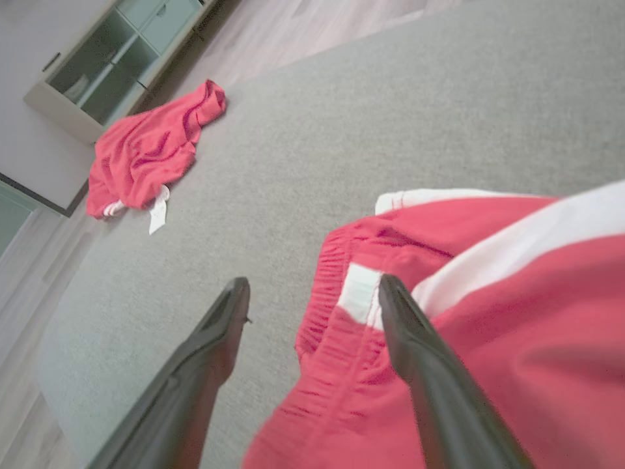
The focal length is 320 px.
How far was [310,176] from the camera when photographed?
0.233m

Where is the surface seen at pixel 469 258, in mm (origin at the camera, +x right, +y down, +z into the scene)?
(52, 8, 106)

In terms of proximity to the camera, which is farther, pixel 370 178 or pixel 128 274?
pixel 128 274

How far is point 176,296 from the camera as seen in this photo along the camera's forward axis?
0.838 ft

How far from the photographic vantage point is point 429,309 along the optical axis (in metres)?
0.110

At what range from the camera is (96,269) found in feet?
1.266

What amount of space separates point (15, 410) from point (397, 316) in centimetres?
171.1

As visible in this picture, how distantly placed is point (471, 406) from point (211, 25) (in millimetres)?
2889

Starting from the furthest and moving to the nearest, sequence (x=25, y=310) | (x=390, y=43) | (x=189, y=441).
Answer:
(x=25, y=310)
(x=390, y=43)
(x=189, y=441)

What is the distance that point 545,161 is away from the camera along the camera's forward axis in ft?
0.479

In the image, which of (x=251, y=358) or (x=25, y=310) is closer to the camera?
(x=251, y=358)

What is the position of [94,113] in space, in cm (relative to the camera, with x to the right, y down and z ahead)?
(-114.5, -63.5, 169.5)

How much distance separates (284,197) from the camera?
237 millimetres

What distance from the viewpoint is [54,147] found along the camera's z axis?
5.703ft

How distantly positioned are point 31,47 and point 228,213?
7.017 feet

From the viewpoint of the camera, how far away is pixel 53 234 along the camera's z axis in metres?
1.819

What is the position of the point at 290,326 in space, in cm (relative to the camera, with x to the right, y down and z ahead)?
(-1.3, 5.2, 17.8)

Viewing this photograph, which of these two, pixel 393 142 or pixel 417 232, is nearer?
pixel 417 232

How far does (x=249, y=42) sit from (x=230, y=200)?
69.14 inches

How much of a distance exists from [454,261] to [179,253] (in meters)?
0.242

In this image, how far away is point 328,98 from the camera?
0.281 metres

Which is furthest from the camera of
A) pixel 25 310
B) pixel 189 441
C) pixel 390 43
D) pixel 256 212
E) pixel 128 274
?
pixel 25 310

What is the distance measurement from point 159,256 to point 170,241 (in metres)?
0.018
